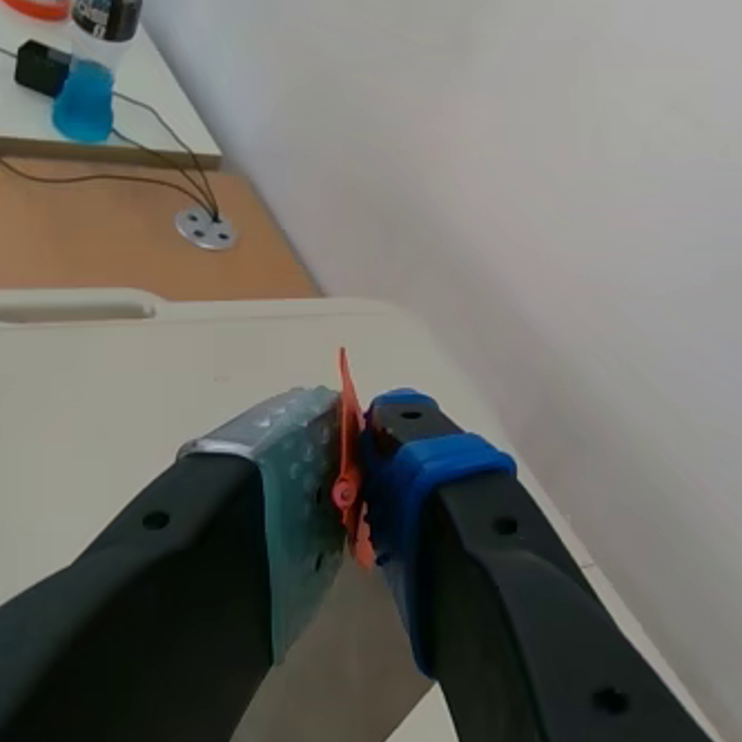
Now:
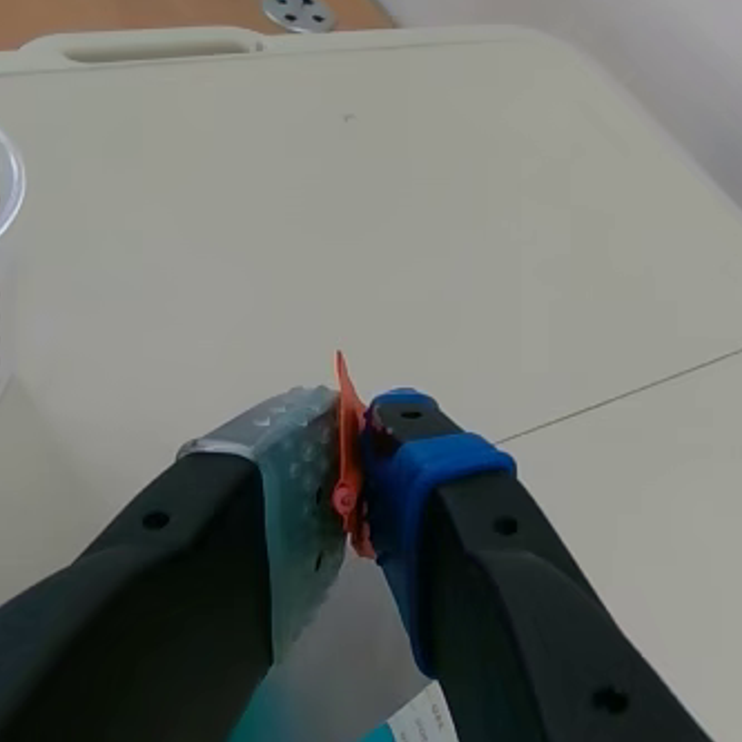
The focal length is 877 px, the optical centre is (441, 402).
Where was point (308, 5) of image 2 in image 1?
[216, 224]
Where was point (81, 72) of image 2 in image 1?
[3, 330]
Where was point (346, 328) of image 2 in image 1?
hidden
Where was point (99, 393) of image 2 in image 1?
out of view
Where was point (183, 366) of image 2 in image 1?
hidden
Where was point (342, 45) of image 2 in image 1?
[221, 313]
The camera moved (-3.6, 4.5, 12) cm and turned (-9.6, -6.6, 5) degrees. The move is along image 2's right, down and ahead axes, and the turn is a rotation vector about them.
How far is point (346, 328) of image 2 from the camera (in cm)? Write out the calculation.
Same point in image 1: hidden, so can't triangulate
Depth by eye ≈ 35.7 cm
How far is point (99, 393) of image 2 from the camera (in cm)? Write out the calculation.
Same point in image 1: out of view, so can't triangulate
Depth by eye ≈ 30.6 cm
